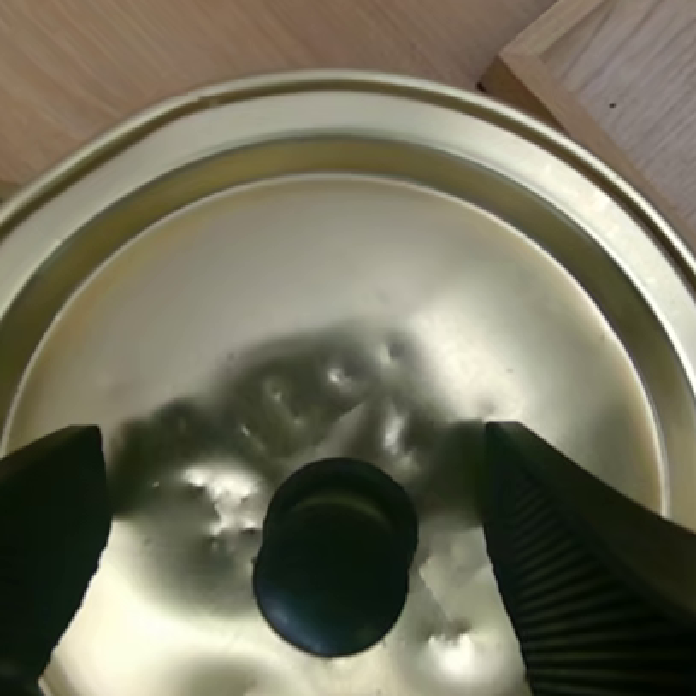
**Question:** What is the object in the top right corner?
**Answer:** a wooden object with a raised edge

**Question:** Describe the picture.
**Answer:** A round, shiny metal lid or pan with a dented surface and a black knob-like part sits on a wooden surface, between two black gripper fingers.

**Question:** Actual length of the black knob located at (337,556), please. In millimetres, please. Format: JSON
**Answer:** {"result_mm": 33}

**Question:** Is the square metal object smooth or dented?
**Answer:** The metal object is round, not square, and its surface is dented.

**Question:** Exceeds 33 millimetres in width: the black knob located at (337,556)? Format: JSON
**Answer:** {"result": false}

